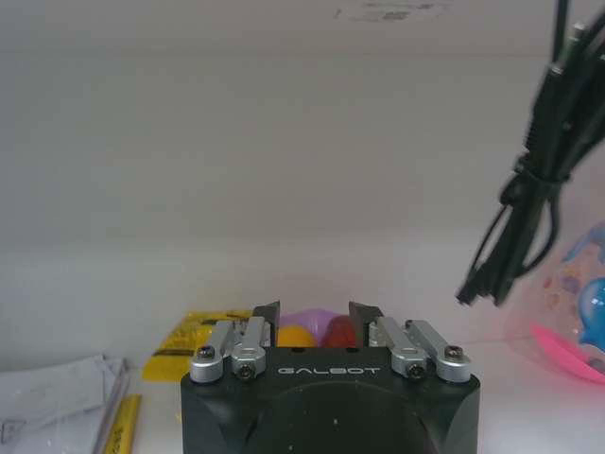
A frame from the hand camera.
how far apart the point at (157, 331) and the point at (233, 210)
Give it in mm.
177 millimetres.

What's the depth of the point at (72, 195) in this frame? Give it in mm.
405 millimetres.

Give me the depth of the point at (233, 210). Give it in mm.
427 millimetres.

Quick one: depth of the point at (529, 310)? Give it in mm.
471 millimetres.

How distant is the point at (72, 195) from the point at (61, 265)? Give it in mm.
83 millimetres.

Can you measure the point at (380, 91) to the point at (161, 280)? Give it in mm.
333 millimetres.

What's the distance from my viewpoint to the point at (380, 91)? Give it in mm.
411 millimetres.

